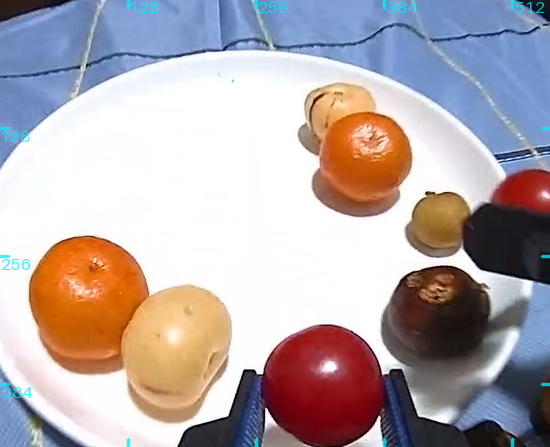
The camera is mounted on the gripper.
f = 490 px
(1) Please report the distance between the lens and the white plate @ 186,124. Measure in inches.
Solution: 11.2 in.
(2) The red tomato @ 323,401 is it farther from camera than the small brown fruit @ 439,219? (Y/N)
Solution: N.
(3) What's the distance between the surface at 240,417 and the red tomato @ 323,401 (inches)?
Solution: 0.8 in.
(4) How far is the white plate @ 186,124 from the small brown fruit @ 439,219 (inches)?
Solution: 6.2 in.
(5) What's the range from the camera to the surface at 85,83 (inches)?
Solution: 13.3 in.
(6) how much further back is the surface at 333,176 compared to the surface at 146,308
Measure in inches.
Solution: 3.1 in.
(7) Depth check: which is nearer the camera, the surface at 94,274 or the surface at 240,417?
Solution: The surface at 240,417.
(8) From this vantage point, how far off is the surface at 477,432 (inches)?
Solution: 6.1 in.
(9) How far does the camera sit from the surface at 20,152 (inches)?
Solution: 8.9 in.
